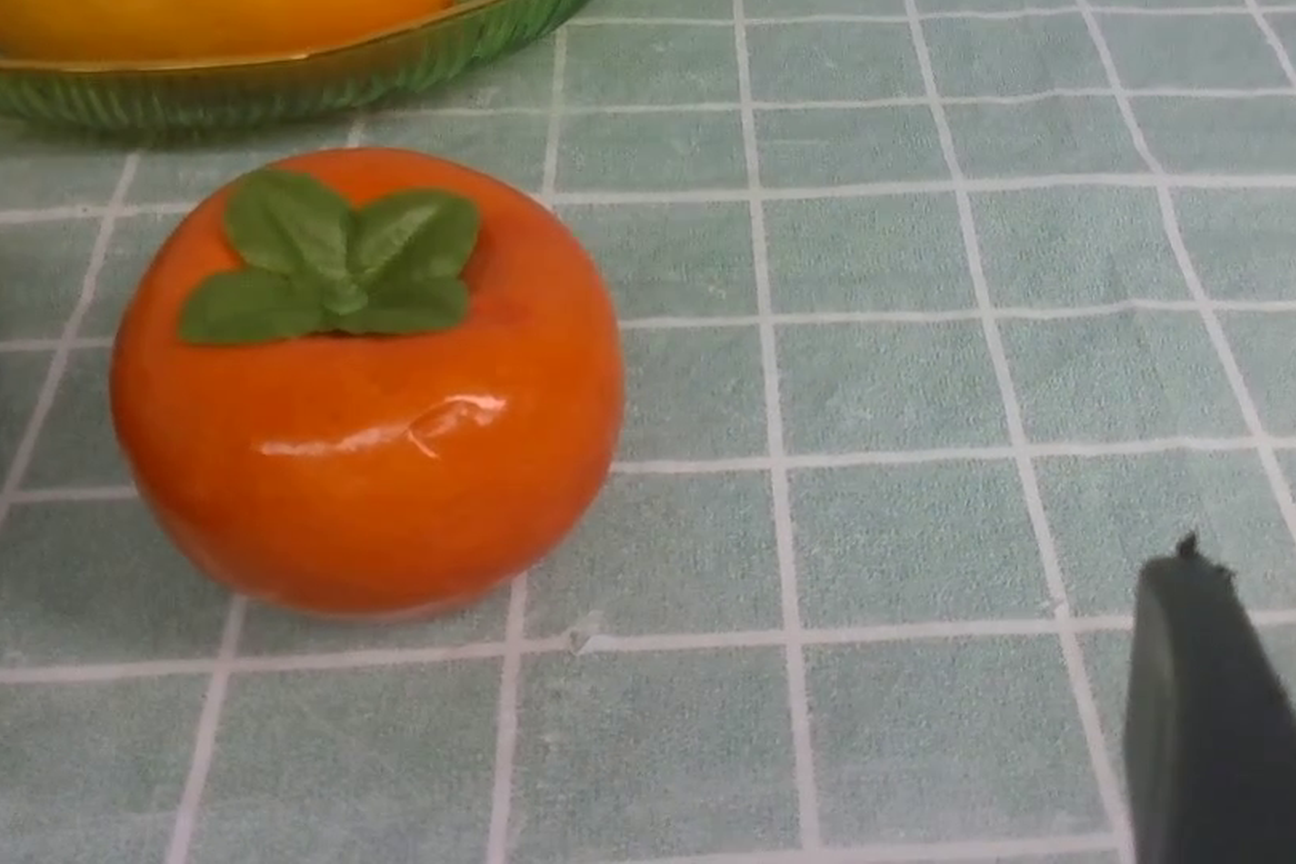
Given a maximum jaw aperture of 1.6 in, is the persimmon at pixel x=372, y=357 too wide to be grasped between the jaws? True or false?
True.
Which direction must the persimmon at pixel x=372, y=357 be moved, horizontally, to be centred in the photograph?
right
